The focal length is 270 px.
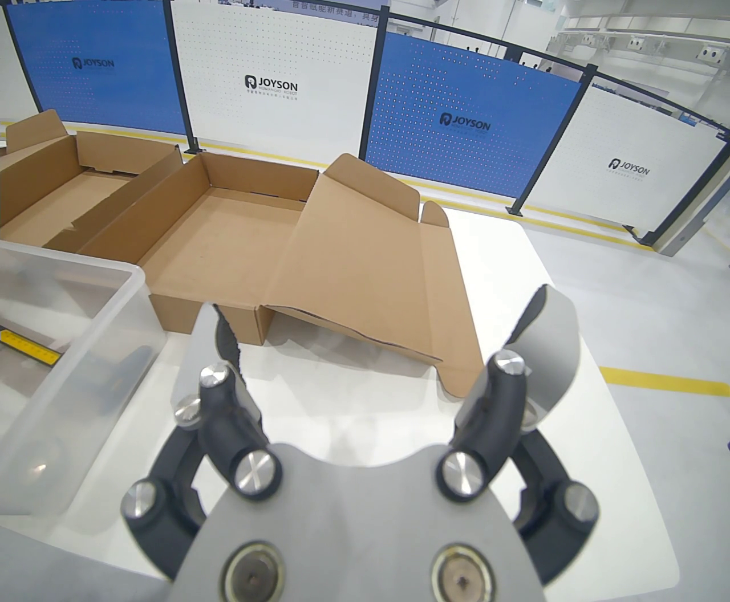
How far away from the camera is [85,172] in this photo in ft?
1.570

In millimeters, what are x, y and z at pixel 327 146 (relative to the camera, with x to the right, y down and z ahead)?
(-309, -1228, 2318)

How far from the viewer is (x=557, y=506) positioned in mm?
60

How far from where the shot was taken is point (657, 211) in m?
2.262

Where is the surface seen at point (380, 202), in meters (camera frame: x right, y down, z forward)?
(0.032, -0.160, 0.500)

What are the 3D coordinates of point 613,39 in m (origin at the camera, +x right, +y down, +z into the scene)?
(2.268, -2.280, 2.171)

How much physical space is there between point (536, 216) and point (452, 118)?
1.135 metres

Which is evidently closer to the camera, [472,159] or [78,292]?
[78,292]

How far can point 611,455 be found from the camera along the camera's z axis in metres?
0.279

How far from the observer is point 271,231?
0.446 metres

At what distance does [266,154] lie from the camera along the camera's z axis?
2401 mm

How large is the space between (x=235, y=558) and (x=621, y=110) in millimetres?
2908

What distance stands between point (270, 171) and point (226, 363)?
485mm

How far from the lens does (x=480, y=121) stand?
2.041 metres

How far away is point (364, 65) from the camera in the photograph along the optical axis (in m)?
1.879

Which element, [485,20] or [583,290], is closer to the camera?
[583,290]

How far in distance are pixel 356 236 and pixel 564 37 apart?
342.1 cm

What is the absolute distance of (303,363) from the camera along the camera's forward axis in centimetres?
30.1

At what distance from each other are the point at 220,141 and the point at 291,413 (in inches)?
109.99

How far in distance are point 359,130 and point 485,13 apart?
60.72 inches

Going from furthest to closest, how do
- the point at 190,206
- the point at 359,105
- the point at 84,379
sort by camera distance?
1. the point at 359,105
2. the point at 190,206
3. the point at 84,379

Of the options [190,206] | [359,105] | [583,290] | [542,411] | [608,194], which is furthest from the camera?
[608,194]

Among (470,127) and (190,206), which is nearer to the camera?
(190,206)
